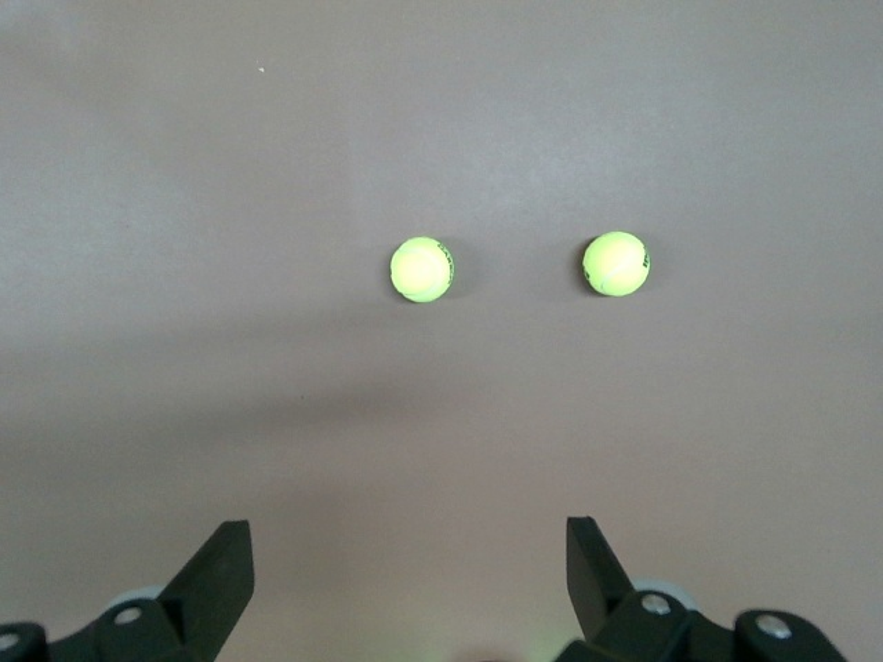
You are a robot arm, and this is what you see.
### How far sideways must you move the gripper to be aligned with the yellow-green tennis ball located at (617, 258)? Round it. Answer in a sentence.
The off-center distance of the yellow-green tennis ball located at (617, 258) from the gripper centerline is 0.19m right.

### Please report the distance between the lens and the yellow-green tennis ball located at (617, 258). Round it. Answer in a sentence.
The distance from the camera to the yellow-green tennis ball located at (617, 258) is 0.54m.

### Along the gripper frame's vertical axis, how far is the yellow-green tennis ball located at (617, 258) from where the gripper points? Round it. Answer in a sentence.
The up/down offset of the yellow-green tennis ball located at (617, 258) from the tool axis, in the end effector's frame, is 0.09m up.

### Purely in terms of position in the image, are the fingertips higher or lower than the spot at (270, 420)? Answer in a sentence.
The fingertips are lower in the image.

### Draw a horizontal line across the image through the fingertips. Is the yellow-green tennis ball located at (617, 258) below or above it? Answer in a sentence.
The yellow-green tennis ball located at (617, 258) appears above the fingertips in the image.

